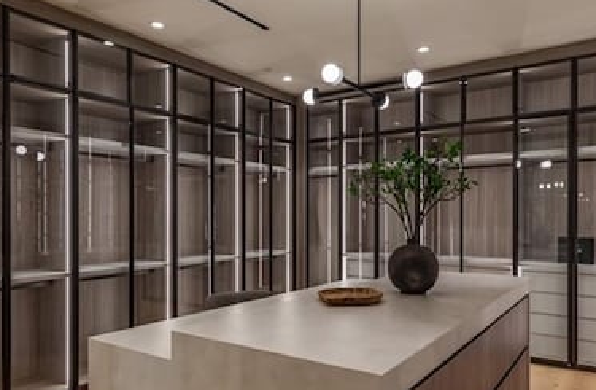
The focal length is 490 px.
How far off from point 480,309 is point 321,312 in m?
0.71

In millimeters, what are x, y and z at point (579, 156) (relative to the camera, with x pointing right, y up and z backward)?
(2542, 336, -4532)

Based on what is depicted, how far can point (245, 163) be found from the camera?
543 centimetres

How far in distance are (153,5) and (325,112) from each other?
2.86 metres

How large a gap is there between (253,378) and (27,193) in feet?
9.54

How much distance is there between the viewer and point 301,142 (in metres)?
6.28

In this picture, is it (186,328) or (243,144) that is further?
(243,144)

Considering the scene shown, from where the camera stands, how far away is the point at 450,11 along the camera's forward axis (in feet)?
12.6

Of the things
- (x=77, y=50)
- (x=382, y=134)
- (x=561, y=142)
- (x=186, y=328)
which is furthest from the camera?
(x=382, y=134)

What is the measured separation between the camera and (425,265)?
2.54 m

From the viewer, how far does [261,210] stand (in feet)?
18.7

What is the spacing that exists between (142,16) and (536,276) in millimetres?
4133

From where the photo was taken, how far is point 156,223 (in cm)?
445

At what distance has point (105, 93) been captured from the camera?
13.6 ft

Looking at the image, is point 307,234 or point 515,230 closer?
point 515,230

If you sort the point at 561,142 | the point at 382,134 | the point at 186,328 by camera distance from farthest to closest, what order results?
the point at 382,134, the point at 561,142, the point at 186,328

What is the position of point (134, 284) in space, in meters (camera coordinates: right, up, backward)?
(-1.40, -0.77, -4.18)

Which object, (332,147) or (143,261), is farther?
(332,147)

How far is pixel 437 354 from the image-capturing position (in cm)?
162

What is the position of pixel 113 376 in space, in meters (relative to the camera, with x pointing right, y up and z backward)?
(-0.75, -0.74, -1.97)

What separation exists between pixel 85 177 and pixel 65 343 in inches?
50.6

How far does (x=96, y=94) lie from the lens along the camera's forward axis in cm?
395

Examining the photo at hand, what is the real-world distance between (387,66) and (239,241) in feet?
7.88
